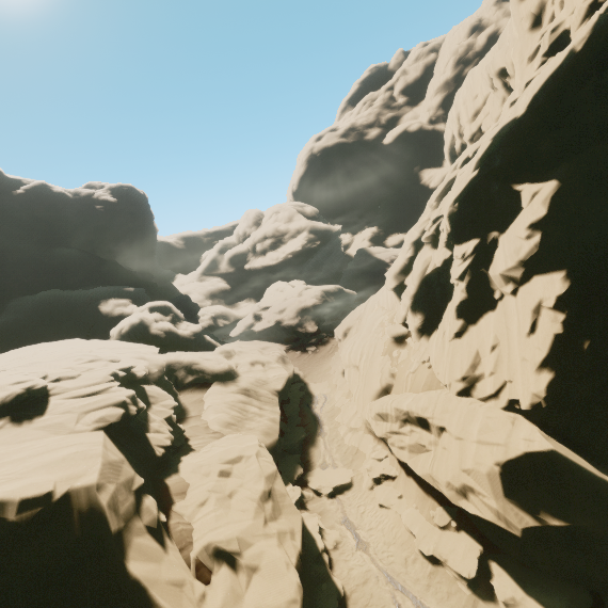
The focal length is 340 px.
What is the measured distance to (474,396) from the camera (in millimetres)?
15984

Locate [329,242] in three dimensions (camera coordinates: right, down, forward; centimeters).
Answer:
(559, -1360, 7556)

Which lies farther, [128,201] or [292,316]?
[128,201]

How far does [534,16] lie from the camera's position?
21853mm

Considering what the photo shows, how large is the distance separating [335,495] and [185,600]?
11.0 metres

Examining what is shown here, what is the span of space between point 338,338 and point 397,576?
2335 centimetres

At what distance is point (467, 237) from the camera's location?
16.7 meters

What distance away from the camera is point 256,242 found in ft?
258

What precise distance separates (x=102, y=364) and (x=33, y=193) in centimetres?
4984

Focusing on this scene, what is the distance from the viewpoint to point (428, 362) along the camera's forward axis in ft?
66.5

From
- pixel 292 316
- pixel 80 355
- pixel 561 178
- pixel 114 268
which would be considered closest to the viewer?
pixel 561 178

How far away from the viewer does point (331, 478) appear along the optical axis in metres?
21.0

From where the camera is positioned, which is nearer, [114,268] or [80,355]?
[80,355]

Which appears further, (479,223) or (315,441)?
(315,441)

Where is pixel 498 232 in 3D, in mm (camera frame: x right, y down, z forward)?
(8475, -3133, 14820)

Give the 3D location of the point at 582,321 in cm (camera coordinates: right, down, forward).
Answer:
(977, 62, 1196)

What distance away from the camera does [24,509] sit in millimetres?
9777

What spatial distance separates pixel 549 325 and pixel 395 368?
445 inches

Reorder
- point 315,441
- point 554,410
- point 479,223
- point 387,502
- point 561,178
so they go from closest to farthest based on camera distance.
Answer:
point 561,178 → point 554,410 → point 479,223 → point 387,502 → point 315,441

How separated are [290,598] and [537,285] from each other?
14.1 meters

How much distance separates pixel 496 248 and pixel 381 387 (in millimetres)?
11908

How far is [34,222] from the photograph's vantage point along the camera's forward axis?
50934 millimetres

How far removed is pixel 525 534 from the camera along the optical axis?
1189 centimetres
